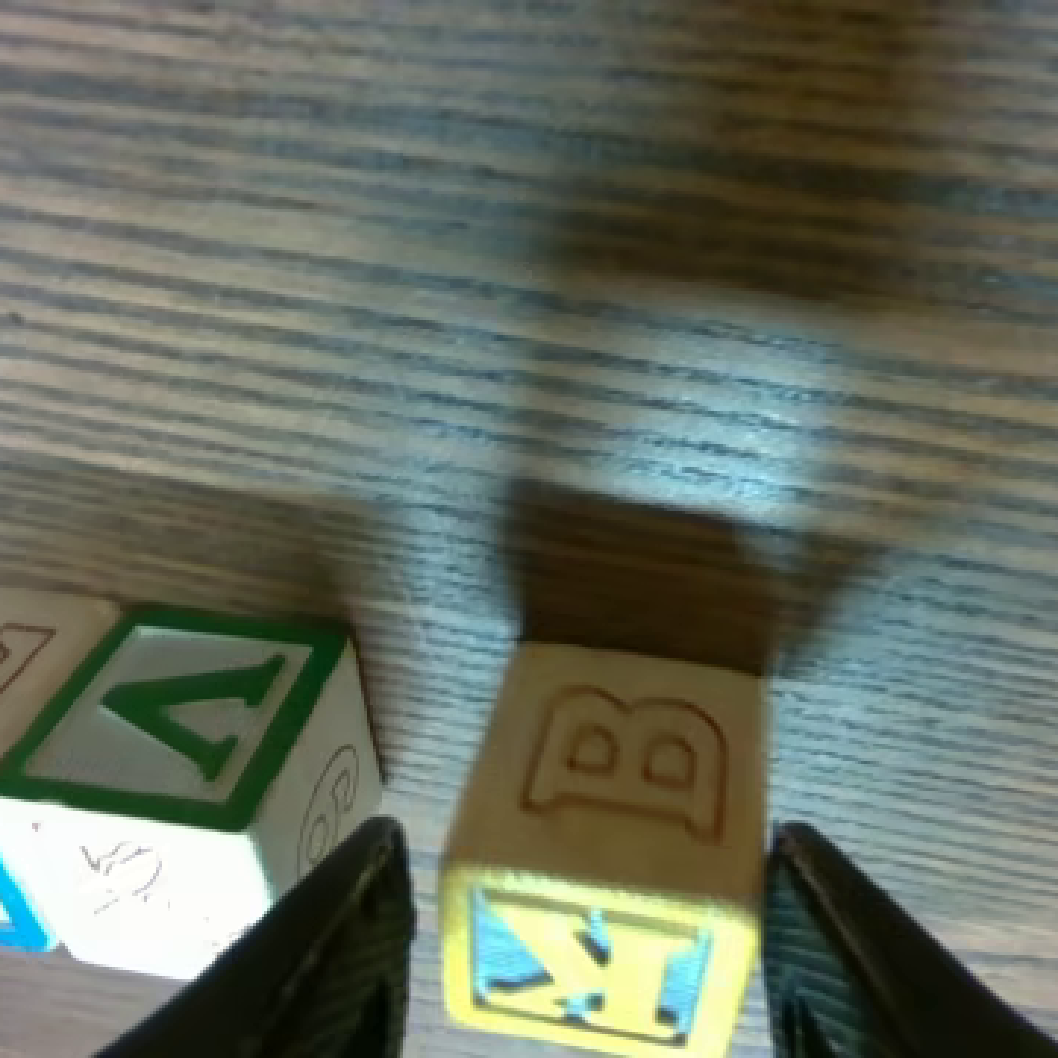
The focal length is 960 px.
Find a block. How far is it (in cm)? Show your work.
Pixel: (601, 865)
Endpoints: (454, 827), (759, 875)
Span in the image = sqrt((759 - 454)^2 + (875 - 827)^2) = 309 px
True span ≈ 2.7 cm
Distance from the camera = focal length * true span / span in the image = 960 * 2.7 / 309 = 8.4 cm
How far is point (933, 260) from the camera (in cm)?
7.9
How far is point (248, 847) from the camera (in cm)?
9.4
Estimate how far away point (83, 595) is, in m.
0.121
